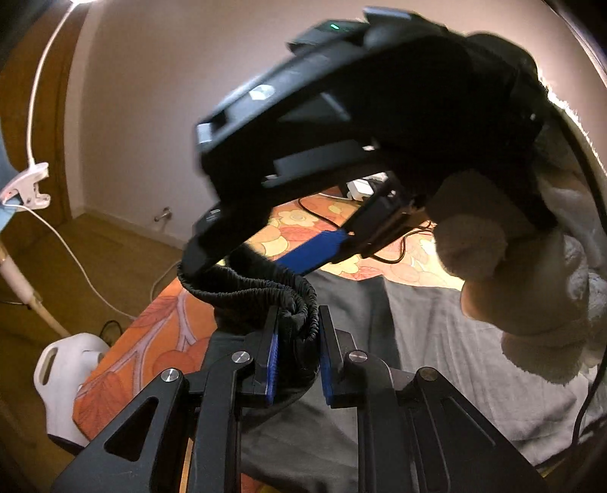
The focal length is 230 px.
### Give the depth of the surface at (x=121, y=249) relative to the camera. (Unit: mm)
727 mm

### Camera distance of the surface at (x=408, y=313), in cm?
19.5 cm

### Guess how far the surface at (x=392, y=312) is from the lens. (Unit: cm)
19.5 cm

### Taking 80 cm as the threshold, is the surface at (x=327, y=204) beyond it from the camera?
no

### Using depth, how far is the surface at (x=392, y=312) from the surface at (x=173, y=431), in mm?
194 mm

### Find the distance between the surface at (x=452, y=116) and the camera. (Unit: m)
0.036 m

